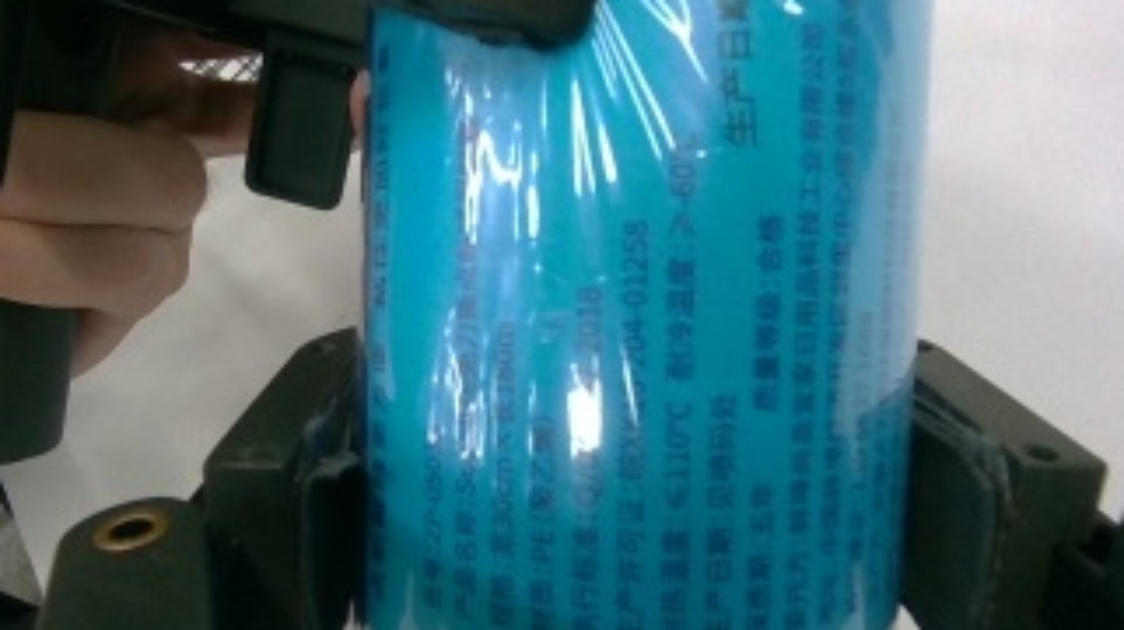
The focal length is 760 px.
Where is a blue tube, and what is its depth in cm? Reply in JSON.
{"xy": [642, 187], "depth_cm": 5.6}
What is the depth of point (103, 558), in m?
0.061
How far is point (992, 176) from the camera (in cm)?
18.4
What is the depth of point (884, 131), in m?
0.061
